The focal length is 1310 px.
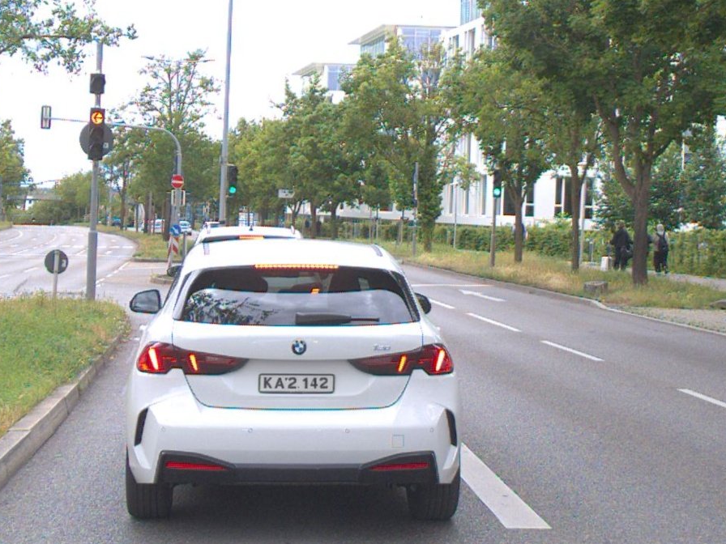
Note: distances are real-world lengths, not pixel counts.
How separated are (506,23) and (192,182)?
112 ft

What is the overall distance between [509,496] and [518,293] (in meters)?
25.3

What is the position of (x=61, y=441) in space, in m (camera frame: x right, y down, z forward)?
(-2.21, 1.19, 9.54)

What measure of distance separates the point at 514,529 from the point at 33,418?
418 cm

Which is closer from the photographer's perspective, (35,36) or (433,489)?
(433,489)

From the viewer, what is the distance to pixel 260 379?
6473 mm

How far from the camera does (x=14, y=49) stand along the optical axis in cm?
1468

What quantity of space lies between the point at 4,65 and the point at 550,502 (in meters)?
10.6

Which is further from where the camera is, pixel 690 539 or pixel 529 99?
pixel 529 99

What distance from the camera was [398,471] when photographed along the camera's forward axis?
21.5 ft

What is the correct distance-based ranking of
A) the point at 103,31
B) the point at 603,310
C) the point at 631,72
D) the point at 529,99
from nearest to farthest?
the point at 103,31 → the point at 603,310 → the point at 631,72 → the point at 529,99

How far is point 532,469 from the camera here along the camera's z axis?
8733mm

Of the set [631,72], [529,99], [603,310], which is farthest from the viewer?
[529,99]

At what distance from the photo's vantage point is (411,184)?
65454 mm

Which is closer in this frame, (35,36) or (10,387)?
(10,387)

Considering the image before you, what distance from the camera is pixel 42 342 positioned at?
46.7 feet

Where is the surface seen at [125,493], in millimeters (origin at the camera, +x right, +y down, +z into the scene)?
(-1418, 1259, 7760)

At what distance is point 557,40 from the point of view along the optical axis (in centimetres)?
3371

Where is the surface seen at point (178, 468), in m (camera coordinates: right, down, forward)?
(-0.88, 0.89, 6.21)

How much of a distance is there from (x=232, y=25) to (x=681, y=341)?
2213 cm

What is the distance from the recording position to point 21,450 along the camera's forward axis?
8.37 metres

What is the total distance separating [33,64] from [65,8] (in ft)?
2.54

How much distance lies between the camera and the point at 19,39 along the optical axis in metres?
15.1
